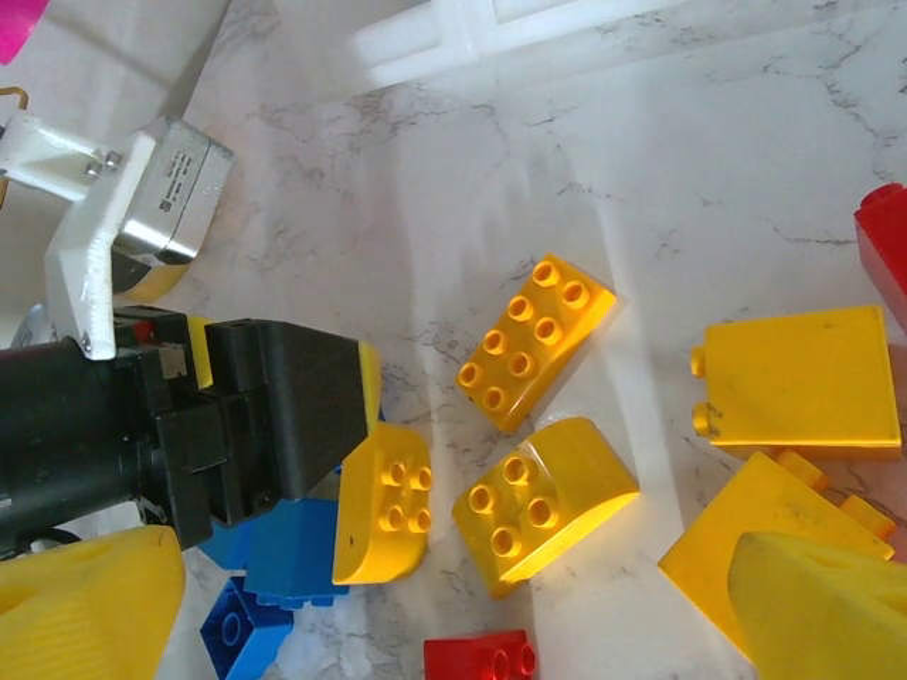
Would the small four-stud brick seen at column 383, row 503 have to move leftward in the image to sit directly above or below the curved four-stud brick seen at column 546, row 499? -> no
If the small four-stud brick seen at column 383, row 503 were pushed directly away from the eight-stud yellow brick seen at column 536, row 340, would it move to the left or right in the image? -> left
